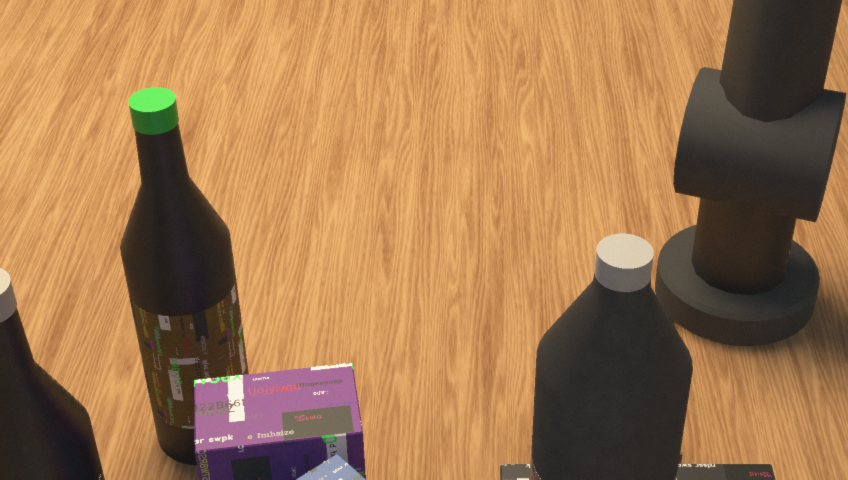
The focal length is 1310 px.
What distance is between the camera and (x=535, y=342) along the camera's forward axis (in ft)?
3.606

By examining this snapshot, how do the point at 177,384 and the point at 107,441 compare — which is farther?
the point at 107,441

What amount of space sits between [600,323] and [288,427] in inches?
8.31

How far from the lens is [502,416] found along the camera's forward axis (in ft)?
3.384

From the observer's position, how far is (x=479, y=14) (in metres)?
1.556

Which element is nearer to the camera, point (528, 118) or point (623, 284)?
point (623, 284)

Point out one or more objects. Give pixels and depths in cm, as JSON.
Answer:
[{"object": "bottle", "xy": [611, 378], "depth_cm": 70.5}]

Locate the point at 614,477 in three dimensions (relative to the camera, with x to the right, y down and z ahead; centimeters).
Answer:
(10.7, 13.3, 73.8)

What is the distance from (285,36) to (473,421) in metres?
0.652

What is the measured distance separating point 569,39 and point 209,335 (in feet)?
2.385

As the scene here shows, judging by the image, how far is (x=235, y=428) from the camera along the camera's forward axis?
2.610ft

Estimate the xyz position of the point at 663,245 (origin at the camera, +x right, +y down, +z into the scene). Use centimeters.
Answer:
(21.0, 0.5, 115.0)

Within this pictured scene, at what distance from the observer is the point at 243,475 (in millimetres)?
799

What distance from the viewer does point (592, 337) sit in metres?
0.706

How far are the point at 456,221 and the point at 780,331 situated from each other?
318mm

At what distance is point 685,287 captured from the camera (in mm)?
1098

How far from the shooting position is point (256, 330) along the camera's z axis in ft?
3.662

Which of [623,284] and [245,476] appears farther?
[245,476]
